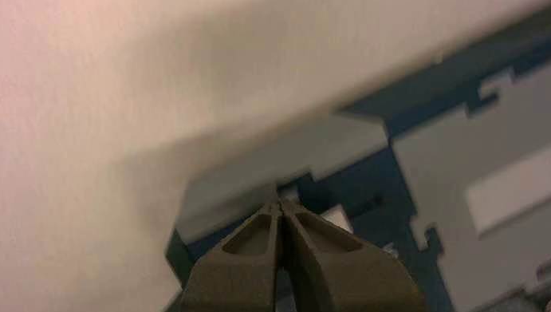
How far would I have to move to get from the spot at pixel (355, 72) to the spot at pixel (371, 212) in a straight line (centimetres)?
=> 11.0
Checking: how far is the spot at pixel (355, 72) from my camera right now (centimetres)?
=> 23.2
How far from the camera would you say the spot at pixel (312, 198) is (centimetres)?
=> 15.1
What's the depth to the spot at pixel (387, 112) (centimetres)?
=> 16.1
Camera-to-spot at pixel (57, 52) range (centimetres)?
=> 20.2
how about the spot at pixel (222, 144), is it farther than 30 cm from the camera
=> No
